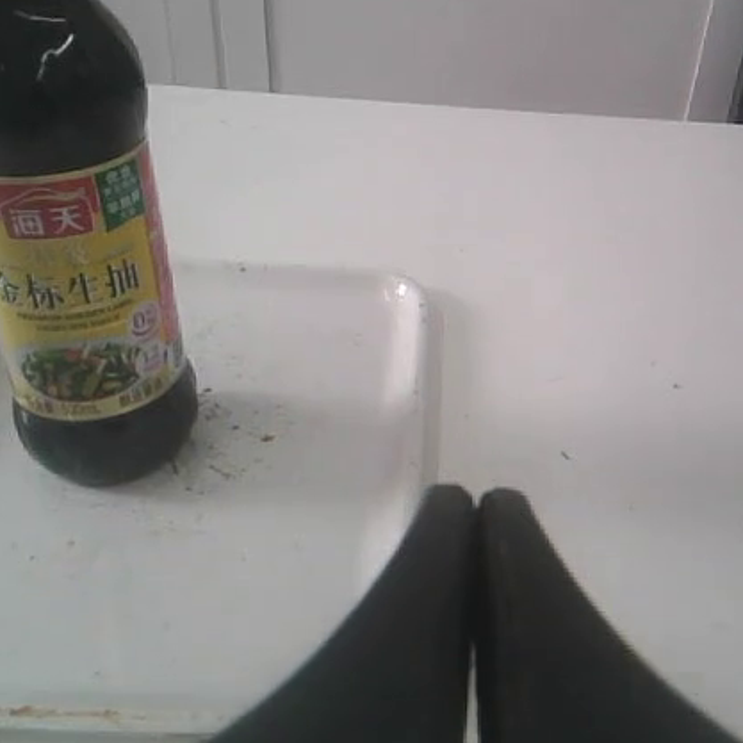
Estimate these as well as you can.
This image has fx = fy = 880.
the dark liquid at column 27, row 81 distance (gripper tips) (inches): 8.6
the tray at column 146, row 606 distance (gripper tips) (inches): 8.6
